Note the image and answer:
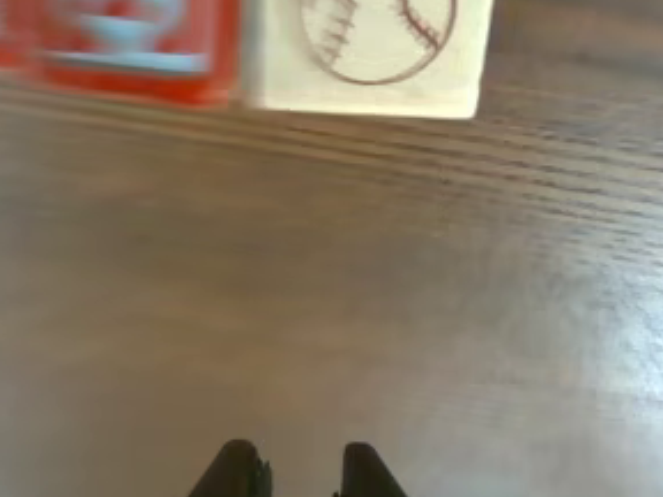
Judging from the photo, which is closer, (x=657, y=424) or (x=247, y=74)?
(x=247, y=74)

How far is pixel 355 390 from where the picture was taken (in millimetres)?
164

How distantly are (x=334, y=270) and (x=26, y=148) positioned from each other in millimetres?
64

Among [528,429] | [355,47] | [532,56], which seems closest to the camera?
[355,47]

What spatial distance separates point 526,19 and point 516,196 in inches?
1.29

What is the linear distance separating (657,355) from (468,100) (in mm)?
86

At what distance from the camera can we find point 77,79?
9.9 centimetres

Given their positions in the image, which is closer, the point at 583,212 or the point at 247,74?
the point at 247,74

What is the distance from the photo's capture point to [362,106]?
0.100 meters

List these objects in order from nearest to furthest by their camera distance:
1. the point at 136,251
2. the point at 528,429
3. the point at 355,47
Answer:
the point at 355,47
the point at 136,251
the point at 528,429

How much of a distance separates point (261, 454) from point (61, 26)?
11.2 cm

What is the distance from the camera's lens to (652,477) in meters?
0.175

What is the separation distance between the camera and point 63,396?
16.8 cm

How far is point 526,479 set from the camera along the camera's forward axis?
0.578ft

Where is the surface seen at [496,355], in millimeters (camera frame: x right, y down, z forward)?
(34, 22, 158)

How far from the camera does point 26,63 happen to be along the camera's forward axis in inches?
3.85

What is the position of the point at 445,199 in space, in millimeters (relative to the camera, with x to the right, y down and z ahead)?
(21, -9, 141)

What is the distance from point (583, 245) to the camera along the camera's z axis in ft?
0.475

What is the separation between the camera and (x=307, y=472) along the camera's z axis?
0.177m

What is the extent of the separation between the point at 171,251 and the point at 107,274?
1.5cm

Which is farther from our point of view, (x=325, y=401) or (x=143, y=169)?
(x=325, y=401)

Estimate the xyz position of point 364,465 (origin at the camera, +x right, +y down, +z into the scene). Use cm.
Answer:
(0.4, 2.4, 8.5)
